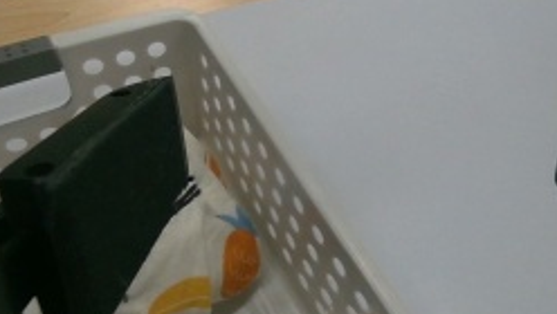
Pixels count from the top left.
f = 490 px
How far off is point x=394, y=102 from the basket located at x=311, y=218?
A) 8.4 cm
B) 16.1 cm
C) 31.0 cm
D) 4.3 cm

B

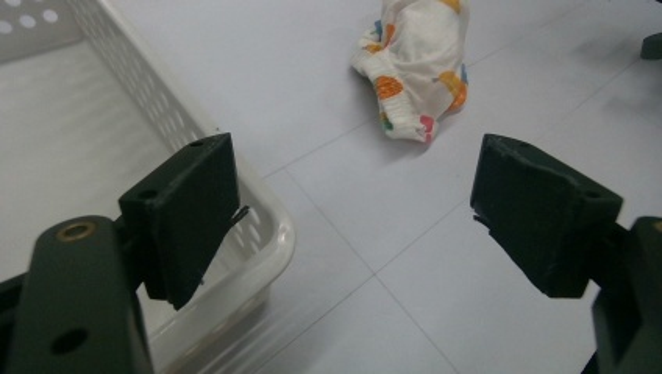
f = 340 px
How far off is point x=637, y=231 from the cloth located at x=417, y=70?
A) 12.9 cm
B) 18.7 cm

B

